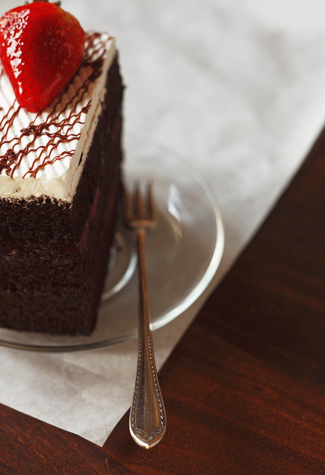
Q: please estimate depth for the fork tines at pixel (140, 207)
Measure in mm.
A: 431 mm
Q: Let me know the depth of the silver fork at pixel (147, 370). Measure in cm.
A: 33.8 cm
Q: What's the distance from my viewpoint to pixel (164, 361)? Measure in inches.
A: 14.4 in
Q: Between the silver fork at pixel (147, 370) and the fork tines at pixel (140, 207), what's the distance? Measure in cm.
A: 12.1 cm
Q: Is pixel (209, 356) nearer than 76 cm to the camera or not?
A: yes
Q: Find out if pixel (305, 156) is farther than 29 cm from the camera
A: yes
